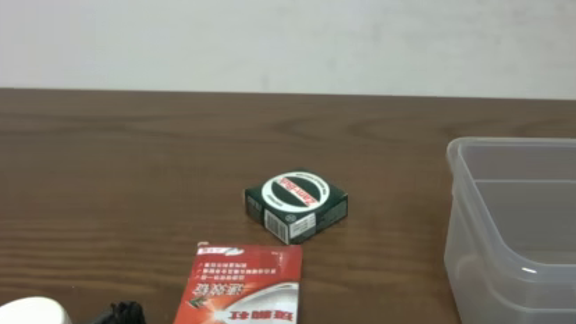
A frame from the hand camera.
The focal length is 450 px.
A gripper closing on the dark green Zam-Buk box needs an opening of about seven centimetres.
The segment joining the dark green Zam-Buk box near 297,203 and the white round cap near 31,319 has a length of twenty-one centimetres.
